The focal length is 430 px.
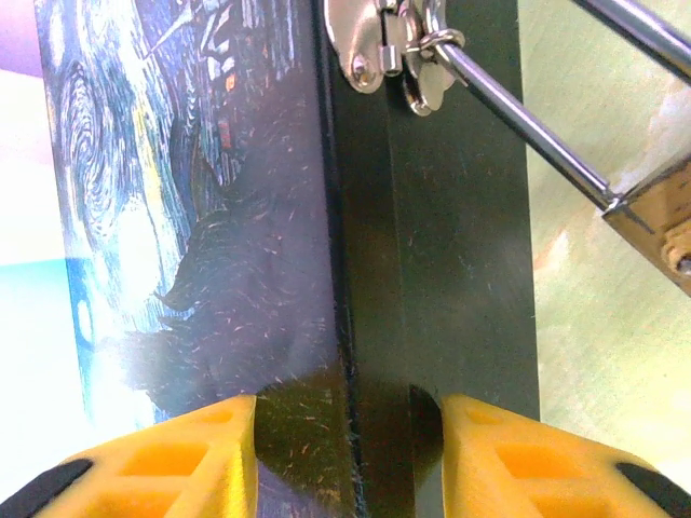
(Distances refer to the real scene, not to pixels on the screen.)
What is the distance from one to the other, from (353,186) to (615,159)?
0.084 m

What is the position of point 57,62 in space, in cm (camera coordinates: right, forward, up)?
(-11.3, 16.4, 7.7)

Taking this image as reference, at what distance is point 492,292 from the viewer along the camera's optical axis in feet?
0.367

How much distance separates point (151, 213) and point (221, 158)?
0.135ft

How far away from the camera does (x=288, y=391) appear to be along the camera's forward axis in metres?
0.082

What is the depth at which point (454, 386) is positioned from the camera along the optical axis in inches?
3.83

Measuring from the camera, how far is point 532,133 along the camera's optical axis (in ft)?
0.262

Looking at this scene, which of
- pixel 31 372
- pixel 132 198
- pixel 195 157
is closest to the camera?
pixel 195 157

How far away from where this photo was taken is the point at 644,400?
11.3cm

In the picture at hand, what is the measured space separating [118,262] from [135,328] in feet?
0.077

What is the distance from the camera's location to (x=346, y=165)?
69 millimetres

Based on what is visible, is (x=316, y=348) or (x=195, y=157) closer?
(x=316, y=348)

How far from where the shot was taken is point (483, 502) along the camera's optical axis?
6.4 cm

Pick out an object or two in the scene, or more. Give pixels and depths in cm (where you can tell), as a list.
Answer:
- padlock [659,232]
- hasp [389,49]: 7.3 cm

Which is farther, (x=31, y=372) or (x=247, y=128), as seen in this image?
(x=31, y=372)

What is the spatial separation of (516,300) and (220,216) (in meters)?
0.085

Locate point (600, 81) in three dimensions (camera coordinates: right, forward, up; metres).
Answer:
(0.069, 0.113, 0.048)

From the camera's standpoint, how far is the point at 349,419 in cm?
7.3
